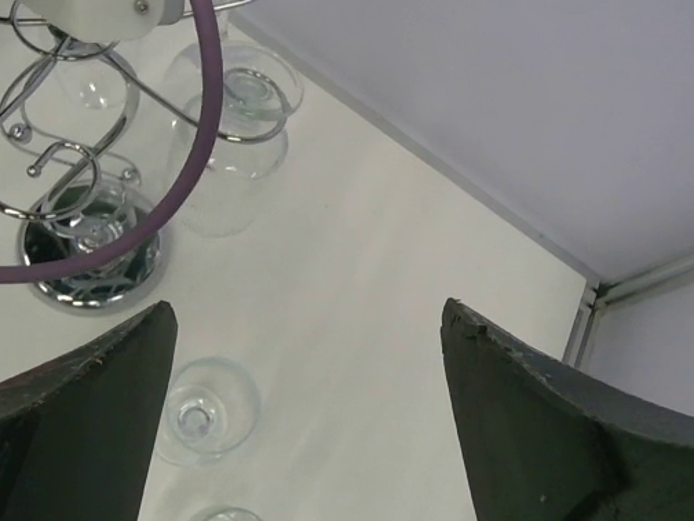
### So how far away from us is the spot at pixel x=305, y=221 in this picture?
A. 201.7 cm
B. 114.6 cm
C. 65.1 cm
C. 65.1 cm

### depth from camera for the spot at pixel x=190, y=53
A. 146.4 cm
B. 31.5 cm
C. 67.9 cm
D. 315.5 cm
C. 67.9 cm

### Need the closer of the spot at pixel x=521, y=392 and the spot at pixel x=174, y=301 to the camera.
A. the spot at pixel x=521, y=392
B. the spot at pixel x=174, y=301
A. the spot at pixel x=521, y=392

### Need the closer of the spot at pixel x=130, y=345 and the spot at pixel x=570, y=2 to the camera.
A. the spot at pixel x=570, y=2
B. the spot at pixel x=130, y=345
B. the spot at pixel x=130, y=345

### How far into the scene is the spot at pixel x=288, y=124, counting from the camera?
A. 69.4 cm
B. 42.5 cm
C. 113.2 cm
A. 69.4 cm

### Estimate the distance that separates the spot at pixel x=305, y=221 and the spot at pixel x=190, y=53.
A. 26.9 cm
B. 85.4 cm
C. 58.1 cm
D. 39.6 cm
A. 26.9 cm

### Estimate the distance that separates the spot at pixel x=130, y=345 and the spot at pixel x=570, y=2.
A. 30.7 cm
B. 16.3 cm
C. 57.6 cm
C. 57.6 cm

